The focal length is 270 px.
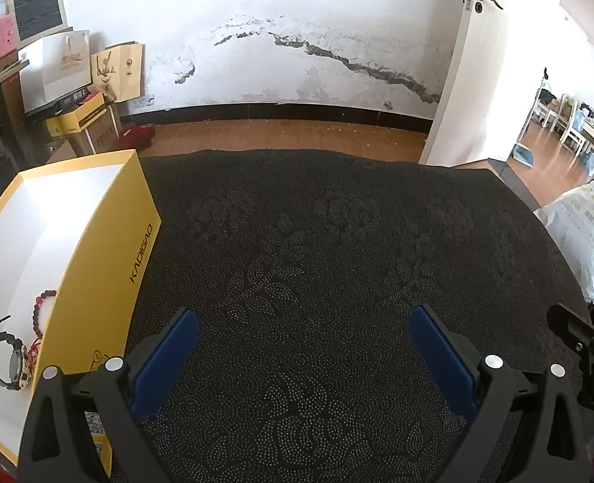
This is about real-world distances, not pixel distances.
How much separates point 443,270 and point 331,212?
16.0cm

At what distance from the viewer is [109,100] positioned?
0.99 m

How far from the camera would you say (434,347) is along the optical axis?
0.274 ft

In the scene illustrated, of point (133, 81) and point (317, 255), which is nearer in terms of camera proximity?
point (317, 255)

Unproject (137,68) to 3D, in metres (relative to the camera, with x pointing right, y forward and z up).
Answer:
(-0.904, 1.038, 0.956)

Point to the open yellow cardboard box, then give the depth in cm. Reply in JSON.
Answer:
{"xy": [98, 264], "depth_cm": 16.9}

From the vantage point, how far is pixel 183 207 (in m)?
0.33

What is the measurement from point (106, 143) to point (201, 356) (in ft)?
4.75

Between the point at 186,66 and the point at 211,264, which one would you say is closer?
the point at 211,264

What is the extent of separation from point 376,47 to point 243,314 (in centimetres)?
152.6

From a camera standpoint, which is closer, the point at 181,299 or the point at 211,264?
the point at 181,299

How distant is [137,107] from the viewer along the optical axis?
129.9 centimetres

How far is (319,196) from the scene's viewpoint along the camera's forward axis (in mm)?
353

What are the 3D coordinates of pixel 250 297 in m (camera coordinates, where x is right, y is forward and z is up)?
(-0.046, 0.251, -0.055)

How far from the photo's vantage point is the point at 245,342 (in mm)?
222

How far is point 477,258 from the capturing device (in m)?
0.30

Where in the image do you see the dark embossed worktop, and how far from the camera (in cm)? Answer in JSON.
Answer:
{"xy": [343, 277], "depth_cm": 27.3}

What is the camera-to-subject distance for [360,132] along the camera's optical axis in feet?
4.71

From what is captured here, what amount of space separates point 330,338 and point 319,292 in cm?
5.0
